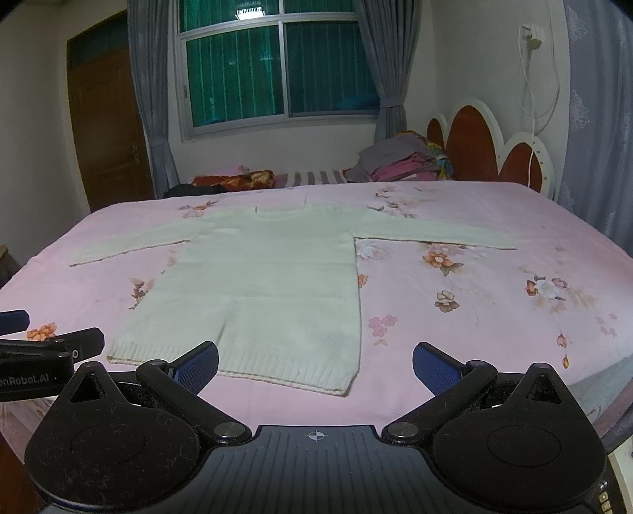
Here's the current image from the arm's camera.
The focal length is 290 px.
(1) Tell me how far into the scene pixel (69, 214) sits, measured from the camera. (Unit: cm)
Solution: 208 centimetres.
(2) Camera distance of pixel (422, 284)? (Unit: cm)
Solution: 46 centimetres.
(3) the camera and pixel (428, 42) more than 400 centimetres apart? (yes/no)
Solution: No.
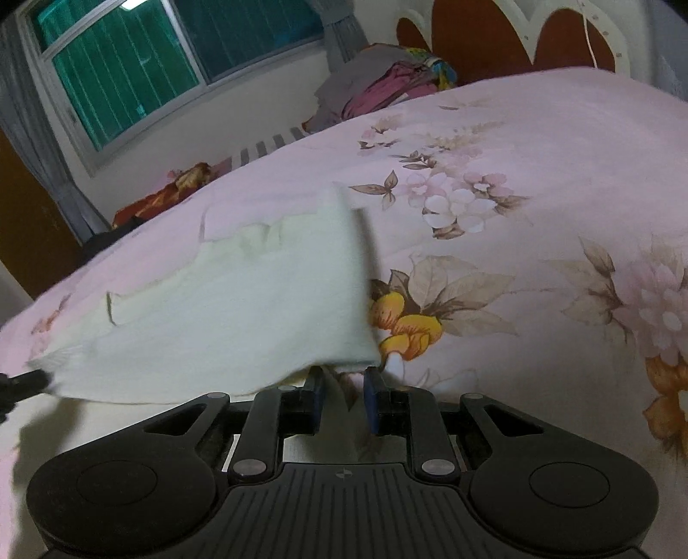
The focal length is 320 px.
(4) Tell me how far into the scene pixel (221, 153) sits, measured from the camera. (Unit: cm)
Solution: 163 centimetres.
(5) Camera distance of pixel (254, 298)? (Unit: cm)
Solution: 22 centimetres.
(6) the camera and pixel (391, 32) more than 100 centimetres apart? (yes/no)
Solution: Yes.
